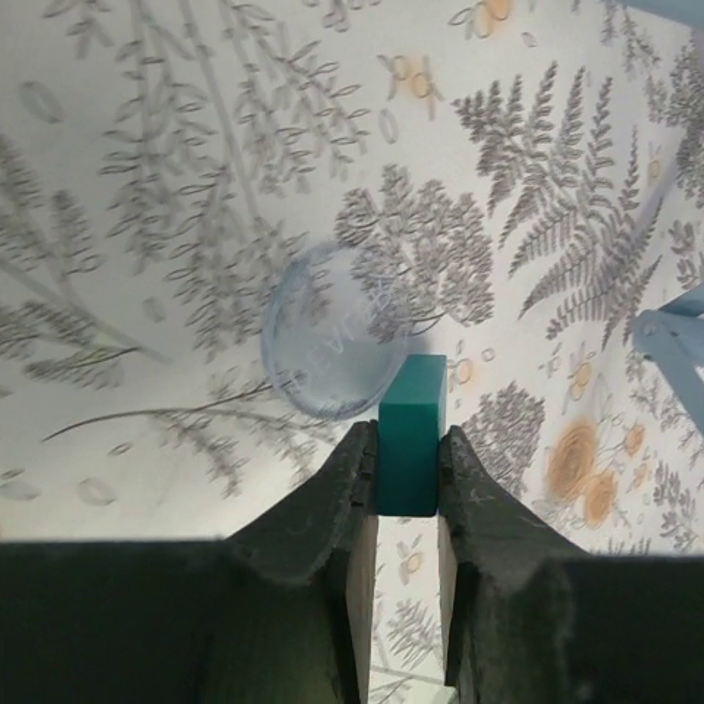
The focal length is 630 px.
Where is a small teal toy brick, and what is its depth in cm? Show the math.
Location: (414, 402)
Edge pixels: (378, 433), (440, 437)
Span in pixels = √((440 − 378)² + (437 − 433)²) = 62 px
Actual span ≈ 1.3 cm
Depth = focal length × actual span ÷ span in pixels = 630 × 1.3 ÷ 62 = 13.2 cm
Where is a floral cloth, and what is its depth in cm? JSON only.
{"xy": [116, 147], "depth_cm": 13.4}
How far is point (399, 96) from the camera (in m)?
0.18
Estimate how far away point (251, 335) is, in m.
0.17
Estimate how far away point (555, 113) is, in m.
0.23
